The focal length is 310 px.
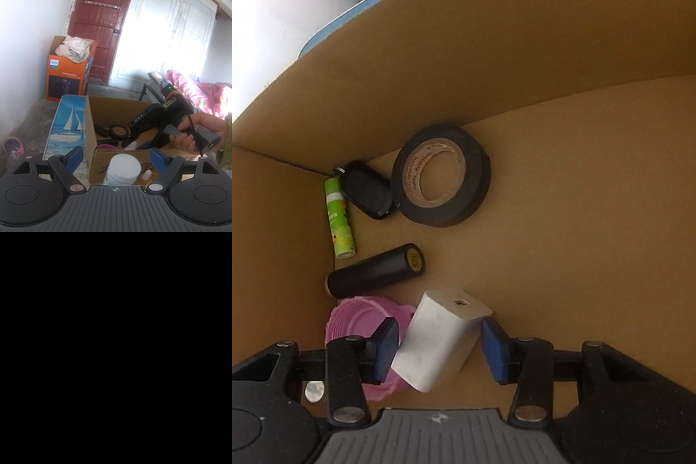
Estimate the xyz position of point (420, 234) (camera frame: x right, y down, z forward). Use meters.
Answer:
(-0.025, 0.001, 0.183)

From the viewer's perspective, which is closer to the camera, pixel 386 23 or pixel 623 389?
pixel 623 389

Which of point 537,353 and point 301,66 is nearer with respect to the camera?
point 537,353

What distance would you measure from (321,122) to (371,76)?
0.150ft

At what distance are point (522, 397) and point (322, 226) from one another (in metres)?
0.19

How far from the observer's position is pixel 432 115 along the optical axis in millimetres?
163

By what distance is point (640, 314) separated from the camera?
12.8 centimetres

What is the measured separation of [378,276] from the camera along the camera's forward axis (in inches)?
6.85

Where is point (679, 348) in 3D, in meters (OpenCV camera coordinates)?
(0.105, 0.053, 0.116)

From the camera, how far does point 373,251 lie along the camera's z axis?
0.648 ft

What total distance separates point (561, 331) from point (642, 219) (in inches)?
2.67

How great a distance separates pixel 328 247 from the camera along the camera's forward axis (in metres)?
0.21

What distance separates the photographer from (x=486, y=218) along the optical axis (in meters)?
0.17

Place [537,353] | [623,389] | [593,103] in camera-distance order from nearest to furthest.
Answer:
[623,389] → [537,353] → [593,103]

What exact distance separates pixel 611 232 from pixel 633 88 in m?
0.08

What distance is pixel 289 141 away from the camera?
159mm

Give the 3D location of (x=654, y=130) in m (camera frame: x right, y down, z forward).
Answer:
(0.100, -0.054, 0.135)

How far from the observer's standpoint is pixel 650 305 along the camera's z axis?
126 mm

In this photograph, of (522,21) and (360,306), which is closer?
(522,21)

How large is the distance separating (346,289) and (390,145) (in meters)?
0.10

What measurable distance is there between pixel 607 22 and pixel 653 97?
5.9cm

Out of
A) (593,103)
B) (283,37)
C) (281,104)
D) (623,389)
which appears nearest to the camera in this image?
(623,389)

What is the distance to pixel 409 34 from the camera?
102 millimetres
